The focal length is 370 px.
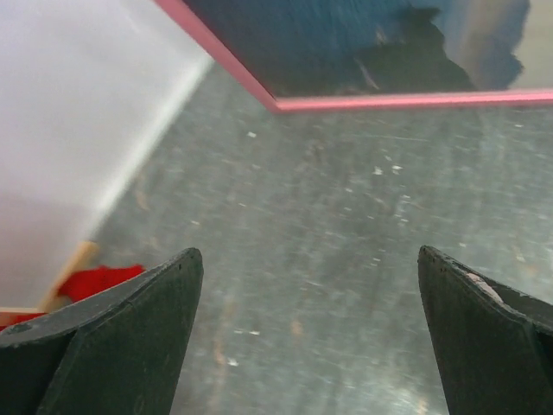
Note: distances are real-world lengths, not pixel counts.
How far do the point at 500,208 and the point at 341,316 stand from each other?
232 millimetres

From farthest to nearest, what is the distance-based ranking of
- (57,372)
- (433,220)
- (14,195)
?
(14,195), (433,220), (57,372)

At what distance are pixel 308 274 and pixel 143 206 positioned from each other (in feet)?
0.97

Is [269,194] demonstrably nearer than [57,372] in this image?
No

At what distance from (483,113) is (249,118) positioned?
1.103 feet

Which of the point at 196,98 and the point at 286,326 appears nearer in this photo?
the point at 286,326

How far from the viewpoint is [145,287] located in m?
0.10

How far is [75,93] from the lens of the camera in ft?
1.76

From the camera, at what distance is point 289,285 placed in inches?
19.37

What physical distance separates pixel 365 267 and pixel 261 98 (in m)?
0.28

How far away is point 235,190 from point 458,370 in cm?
47.8

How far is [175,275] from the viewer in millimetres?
123

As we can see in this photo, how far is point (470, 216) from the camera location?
1.420 feet

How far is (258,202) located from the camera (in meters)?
0.54

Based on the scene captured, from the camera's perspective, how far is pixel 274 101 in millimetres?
550

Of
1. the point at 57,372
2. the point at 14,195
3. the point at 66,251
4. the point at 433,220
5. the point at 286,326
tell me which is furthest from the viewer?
the point at 66,251

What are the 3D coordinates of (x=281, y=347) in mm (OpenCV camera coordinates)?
(7, 177, 474)

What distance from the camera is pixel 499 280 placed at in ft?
1.32

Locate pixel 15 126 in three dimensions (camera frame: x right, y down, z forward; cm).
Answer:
(-32.7, -10.2, 50.2)

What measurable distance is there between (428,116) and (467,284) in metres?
0.44

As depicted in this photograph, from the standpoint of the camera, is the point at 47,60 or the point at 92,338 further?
the point at 47,60

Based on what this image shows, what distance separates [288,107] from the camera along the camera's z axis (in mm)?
554

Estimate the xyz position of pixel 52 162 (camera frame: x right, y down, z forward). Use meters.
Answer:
(-0.314, -0.063, 0.555)
